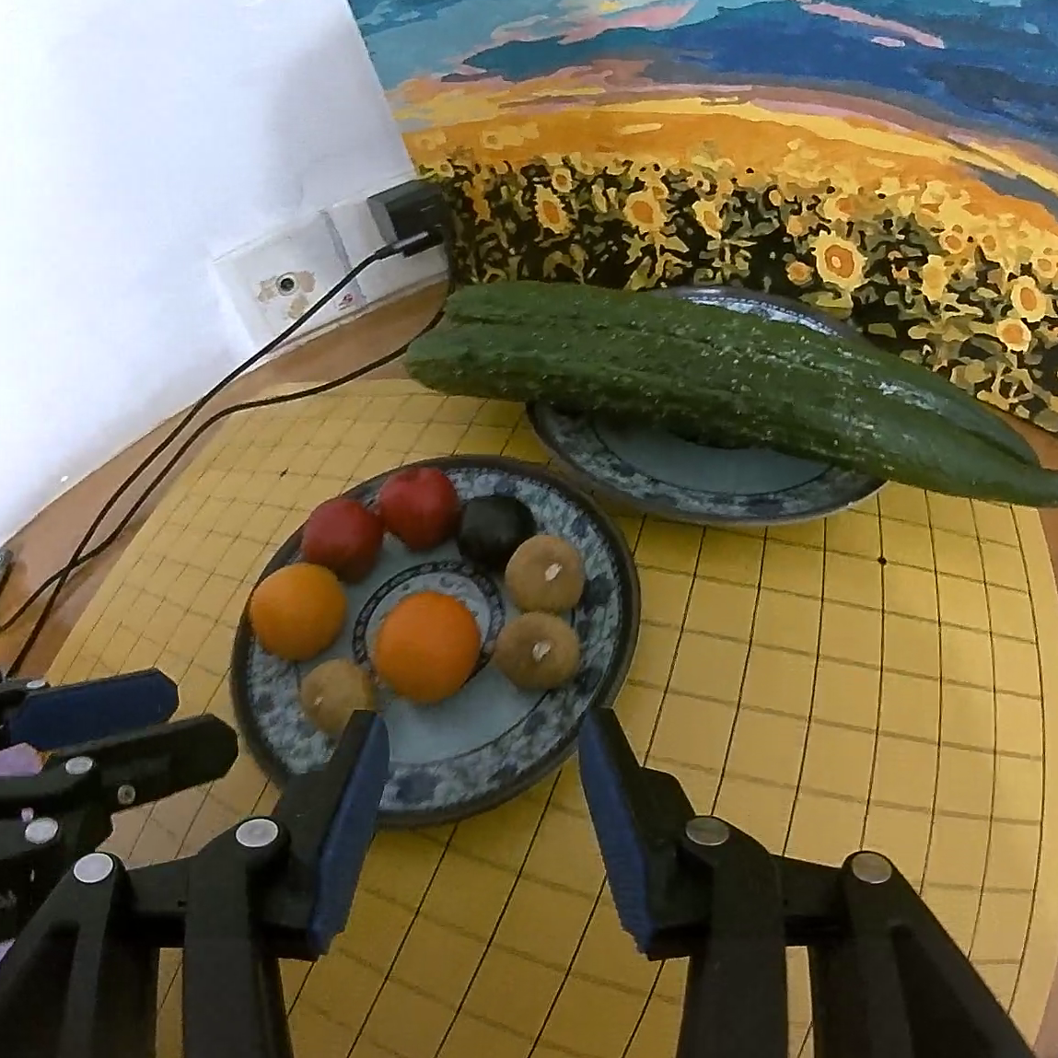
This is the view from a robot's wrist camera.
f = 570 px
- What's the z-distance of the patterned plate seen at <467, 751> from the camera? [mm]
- 167 millimetres
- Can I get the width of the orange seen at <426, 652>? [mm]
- 31 millimetres
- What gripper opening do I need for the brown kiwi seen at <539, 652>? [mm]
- 23 millimetres
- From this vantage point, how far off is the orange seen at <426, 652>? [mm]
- 163 millimetres
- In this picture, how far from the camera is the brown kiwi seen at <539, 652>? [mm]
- 159 millimetres
